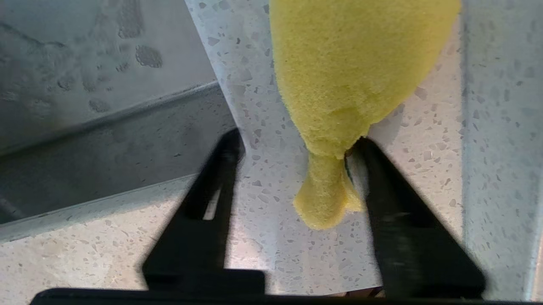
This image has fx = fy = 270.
Where in the image do you see a speckled counter, and how far from the camera (in cm)? [255, 237], 16.3 cm
Pixel [260, 228] — depth in cm? 15.9
